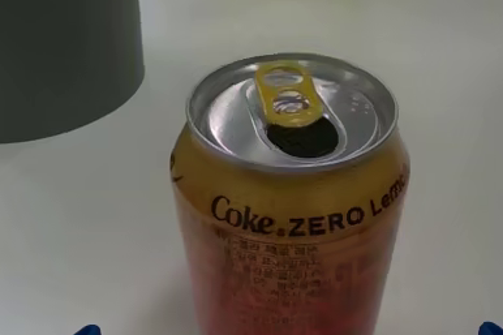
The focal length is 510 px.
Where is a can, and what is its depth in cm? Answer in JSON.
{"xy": [295, 243], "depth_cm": 12.6}
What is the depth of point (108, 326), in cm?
22.9
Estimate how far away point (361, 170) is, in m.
0.12
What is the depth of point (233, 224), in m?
0.12
